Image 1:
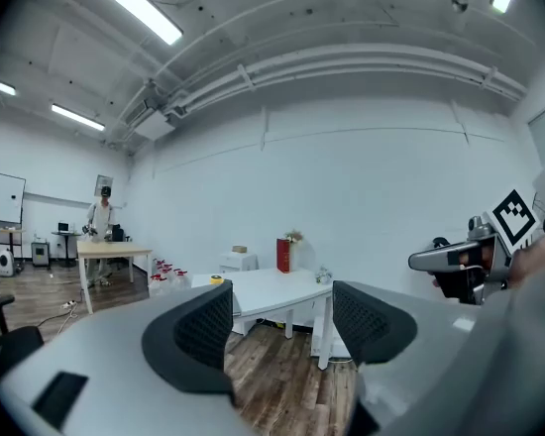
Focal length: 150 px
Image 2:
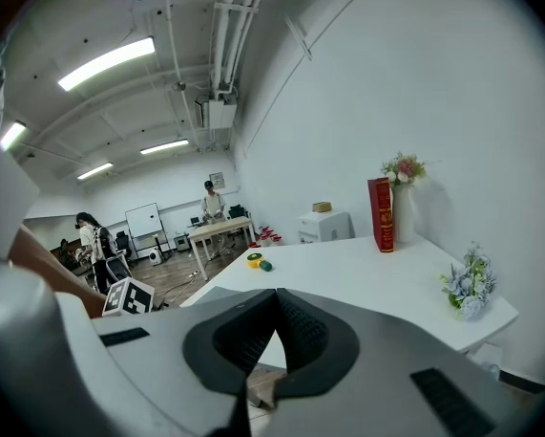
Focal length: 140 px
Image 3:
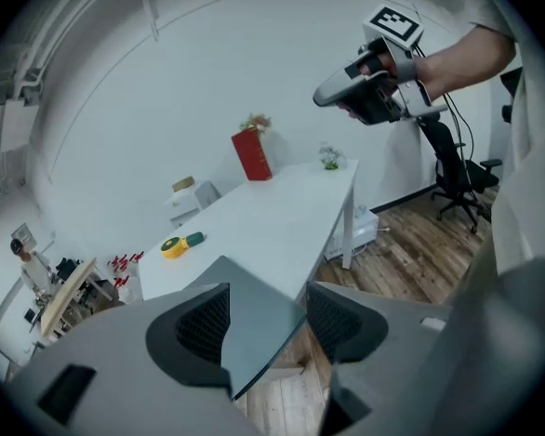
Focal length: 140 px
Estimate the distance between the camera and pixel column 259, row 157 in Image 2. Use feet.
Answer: 7.9
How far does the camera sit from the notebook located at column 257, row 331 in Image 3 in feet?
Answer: 0.5
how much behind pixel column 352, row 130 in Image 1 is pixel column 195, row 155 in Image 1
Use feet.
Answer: 3.0
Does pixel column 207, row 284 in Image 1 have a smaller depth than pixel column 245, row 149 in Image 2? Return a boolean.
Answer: True
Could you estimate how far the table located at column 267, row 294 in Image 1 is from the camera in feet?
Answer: 2.7
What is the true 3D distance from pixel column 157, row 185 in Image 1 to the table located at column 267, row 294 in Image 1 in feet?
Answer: 10.4
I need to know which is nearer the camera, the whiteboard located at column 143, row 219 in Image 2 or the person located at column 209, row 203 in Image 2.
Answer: person
